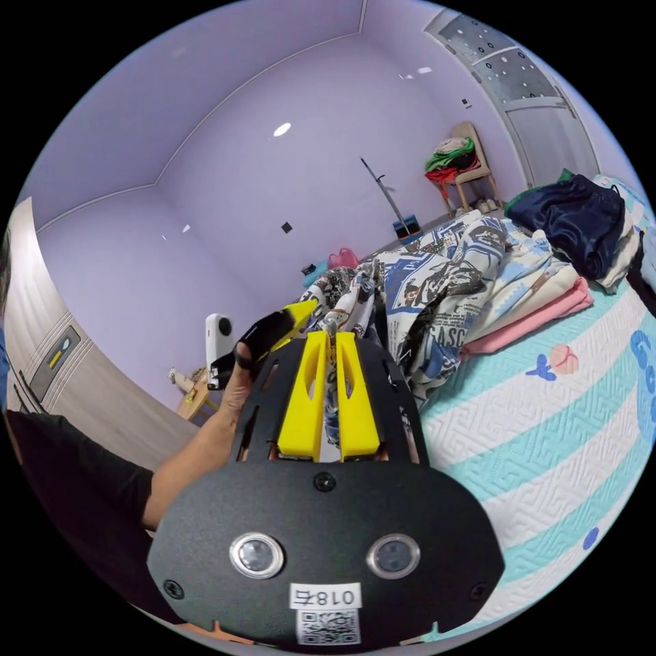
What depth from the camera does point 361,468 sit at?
4.9 centimetres
